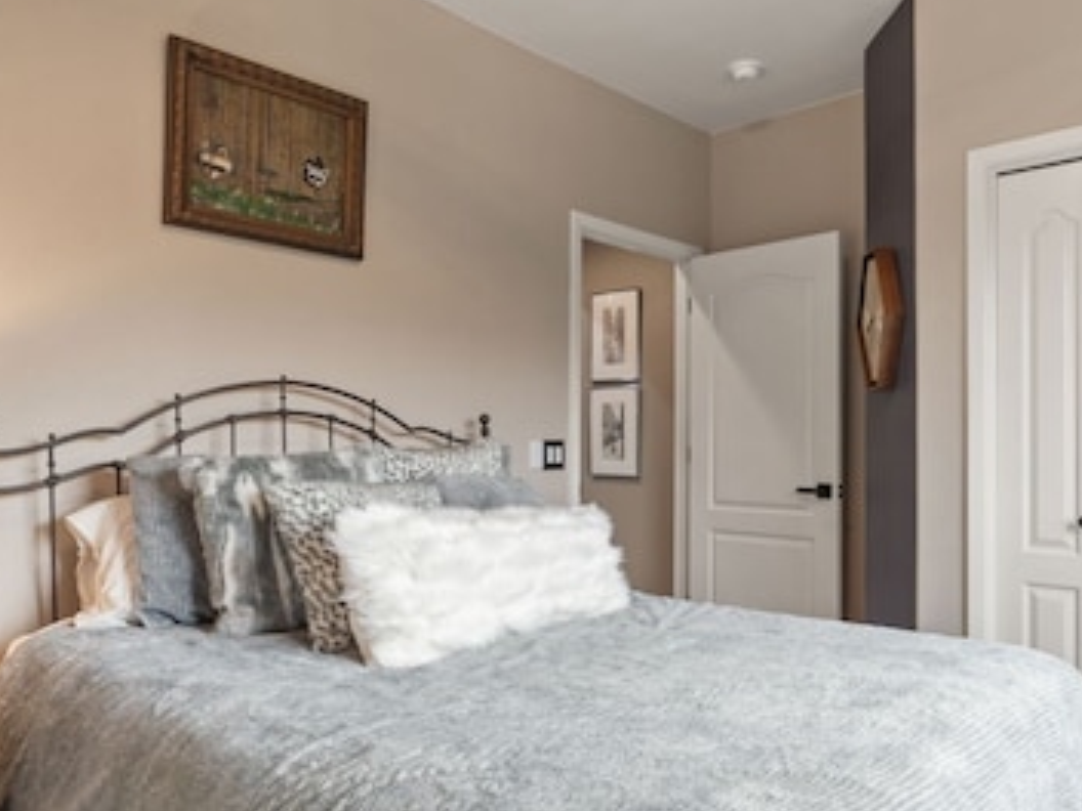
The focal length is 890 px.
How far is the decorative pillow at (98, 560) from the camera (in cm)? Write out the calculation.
Endpoints: (98, 500), (110, 623)
Real size ≈ 30.5 cm
Size in the image = √((110 − 98)² + (623 − 500)²) = 124 px
Depth = focal length × real size ÷ size in the image = 890 × 30.5 ÷ 124 = 218.9 cm
